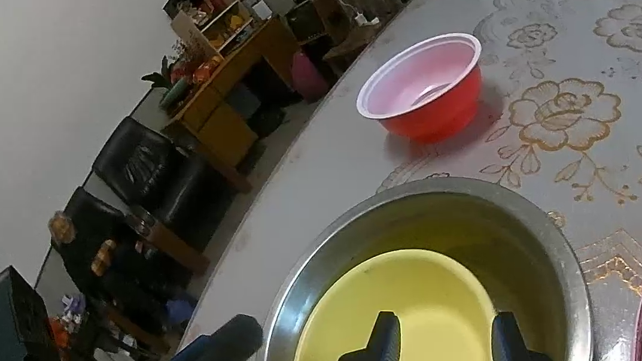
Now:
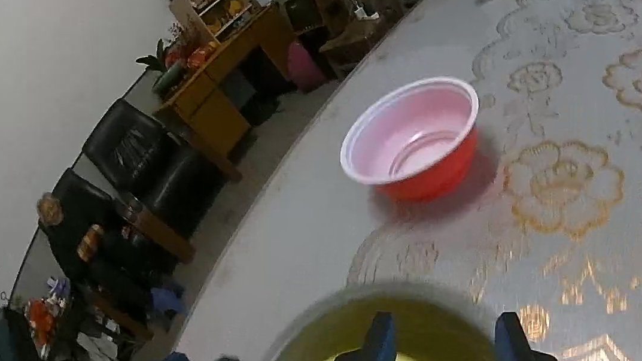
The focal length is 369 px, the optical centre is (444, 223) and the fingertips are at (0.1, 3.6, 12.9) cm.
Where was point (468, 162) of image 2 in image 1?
[476, 106]
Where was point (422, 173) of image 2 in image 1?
[433, 102]
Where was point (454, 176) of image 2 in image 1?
[464, 113]
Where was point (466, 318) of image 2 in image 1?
[485, 199]
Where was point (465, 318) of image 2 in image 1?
[484, 199]
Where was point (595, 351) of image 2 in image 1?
[611, 241]
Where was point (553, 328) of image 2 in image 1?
[569, 226]
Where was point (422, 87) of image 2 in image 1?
[428, 45]
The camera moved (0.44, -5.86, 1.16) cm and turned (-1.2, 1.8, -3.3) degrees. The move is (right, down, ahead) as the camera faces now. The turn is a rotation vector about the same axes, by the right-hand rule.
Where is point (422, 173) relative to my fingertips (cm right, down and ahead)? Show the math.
Match in image 1: (433, 102)
Lens distortion: small
Corrected for the turn = (433, 102) rotated by (1.2, -1.8, 3.3) degrees = (429, 92)
Parallax in y = 92 - 173 = -81 px
Pixels from centre = 92 - 223 = -131 px
Depth = (focal length · move down - pixels from centre · move ahead) / parallax = (369 · (-5.86) - (-131) · 1.16) / (-81) = (-2162.34 - (-151.96)) / (-81) = -2010.38 / (-81) = 24.8 cm
Right of the camera = (x - centre x) · depth / focal length = (422 - 444) · 24.8 / 369 = -1.5 cm
Down from the camera = (y - centre y) · depth / focal length = (173 - 223) · 24.8 / 369 = -3.4 cm
From the fingertips = (right, down, depth) - fingertips = (-1.5, -3.4, 24.8) - (0.1, 3.6, 12.9) = (-1.6, -7.0, 11.9) cm
Between the fingers? no
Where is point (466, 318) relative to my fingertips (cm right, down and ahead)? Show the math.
Match in image 1: (485, 199)
Lens distortion: small
Corrected for the turn = (485, 199) rotated by (1.2, -1.8, 3.3) degrees = (475, 193)
Parallax in y = 193 - 318 = -125 px
Pixels from centre = 193 - 223 = -30 px
Depth = (focal length · move down - pixels from centre · move ahead) / parallax = (369 · (-5.86) - (-30) · 1.16) / (-125) = (-2162.34 - (-34.8)) / (-125) = -2127.54 / (-125) = 17.0 cm
Right of the camera = (x - centre x) · depth / focal length = (466 - 444) · 17.0 / 369 = 1.0 cm
Down from the camera = (y - centre y) · depth / focal length = (318 - 223) · 17.0 / 369 = 4.4 cm
From the fingertips = (right, down, depth) - fingertips = (1.0, 4.4, 17.0) - (0.1, 3.6, 12.9) = (0.9, 0.8, 4.1) cm
Between the fingers? no
